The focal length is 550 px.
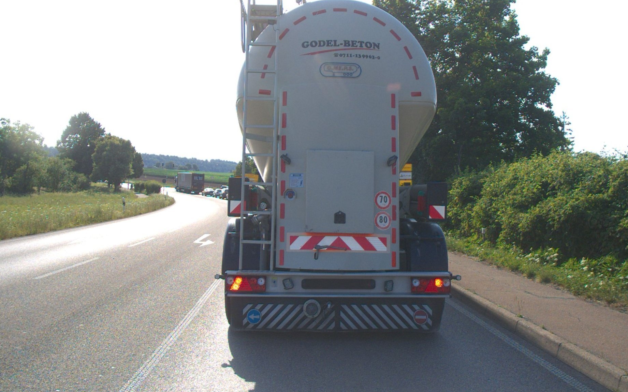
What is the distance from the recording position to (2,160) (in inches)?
2874

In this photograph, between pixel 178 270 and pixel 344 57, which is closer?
pixel 344 57

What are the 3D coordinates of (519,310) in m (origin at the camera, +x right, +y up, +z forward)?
(2.60, -1.38, 6.95)

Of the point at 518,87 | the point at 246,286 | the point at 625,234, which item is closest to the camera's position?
the point at 246,286

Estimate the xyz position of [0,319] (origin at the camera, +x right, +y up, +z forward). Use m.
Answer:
(-3.70, -1.39, 6.53)

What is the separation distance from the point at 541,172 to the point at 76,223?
19127 mm

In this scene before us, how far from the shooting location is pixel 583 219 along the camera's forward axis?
399 inches

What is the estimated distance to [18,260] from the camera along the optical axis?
12.0 m

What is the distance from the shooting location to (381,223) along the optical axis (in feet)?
19.3

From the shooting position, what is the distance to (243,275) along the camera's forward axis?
5.88 m

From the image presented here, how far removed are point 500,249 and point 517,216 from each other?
1421mm

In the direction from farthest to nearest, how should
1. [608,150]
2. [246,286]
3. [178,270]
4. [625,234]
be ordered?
[608,150] > [178,270] > [625,234] > [246,286]

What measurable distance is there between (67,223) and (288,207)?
20086 millimetres

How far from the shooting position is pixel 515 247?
41.6 feet

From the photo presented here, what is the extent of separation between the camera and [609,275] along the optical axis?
349 inches

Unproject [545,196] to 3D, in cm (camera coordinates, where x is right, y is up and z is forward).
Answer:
(548, -1, 1298)

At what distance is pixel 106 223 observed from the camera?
25.8m

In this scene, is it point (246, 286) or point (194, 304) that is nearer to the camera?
point (246, 286)

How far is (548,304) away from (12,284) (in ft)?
26.8

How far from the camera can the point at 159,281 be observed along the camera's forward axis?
969 cm

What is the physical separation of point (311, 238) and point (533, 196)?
8904mm

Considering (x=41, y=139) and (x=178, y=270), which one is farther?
(x=41, y=139)

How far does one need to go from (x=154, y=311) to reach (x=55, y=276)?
3724 millimetres
